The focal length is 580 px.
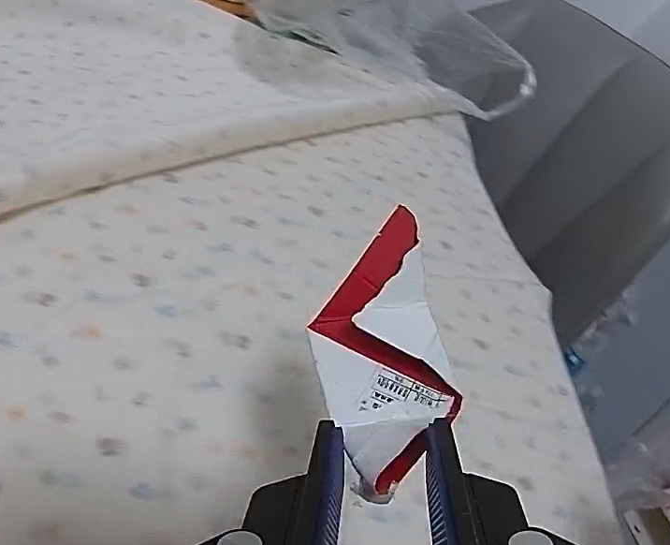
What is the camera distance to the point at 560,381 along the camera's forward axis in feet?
1.01

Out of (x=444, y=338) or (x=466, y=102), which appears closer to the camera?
(x=444, y=338)

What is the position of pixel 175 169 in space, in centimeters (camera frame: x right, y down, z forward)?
(-9.4, -6.0, 32.6)

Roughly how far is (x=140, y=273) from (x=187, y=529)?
12.3cm

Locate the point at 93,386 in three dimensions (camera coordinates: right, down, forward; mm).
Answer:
(-93, 42, 203)

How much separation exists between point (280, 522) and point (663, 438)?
1187mm

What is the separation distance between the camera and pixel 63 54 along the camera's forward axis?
0.39 m

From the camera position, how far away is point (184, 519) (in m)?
0.18

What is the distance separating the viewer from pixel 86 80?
369 mm

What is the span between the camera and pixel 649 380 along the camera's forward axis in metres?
1.08

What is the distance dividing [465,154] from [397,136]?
0.07 m

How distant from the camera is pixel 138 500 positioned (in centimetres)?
17.8

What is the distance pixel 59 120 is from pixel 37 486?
237 millimetres

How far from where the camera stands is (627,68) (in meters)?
0.70

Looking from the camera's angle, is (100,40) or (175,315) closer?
(175,315)

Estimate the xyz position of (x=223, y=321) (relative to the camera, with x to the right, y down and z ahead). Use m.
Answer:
(-0.050, 0.022, 0.253)

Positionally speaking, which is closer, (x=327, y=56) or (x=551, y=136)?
(x=327, y=56)

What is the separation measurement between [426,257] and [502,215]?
0.49 meters

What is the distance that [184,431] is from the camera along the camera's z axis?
0.20 m

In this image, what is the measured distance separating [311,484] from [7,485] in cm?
12.9

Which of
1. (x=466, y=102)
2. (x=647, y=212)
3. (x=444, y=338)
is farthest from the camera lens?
(x=647, y=212)

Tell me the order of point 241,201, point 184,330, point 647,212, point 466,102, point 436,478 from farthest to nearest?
point 647,212 > point 466,102 > point 241,201 > point 184,330 > point 436,478

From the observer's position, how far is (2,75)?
339 millimetres
